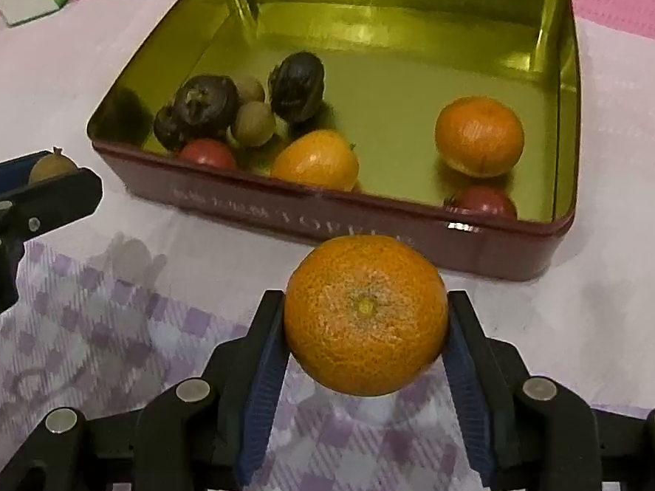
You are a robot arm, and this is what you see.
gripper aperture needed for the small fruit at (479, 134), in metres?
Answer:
0.041
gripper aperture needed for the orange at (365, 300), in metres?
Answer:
0.039
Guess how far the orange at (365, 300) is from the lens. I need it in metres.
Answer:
0.100
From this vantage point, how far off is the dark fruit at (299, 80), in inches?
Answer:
8.8
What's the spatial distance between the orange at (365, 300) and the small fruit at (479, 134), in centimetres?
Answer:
11.8
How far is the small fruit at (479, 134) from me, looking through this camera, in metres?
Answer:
0.196
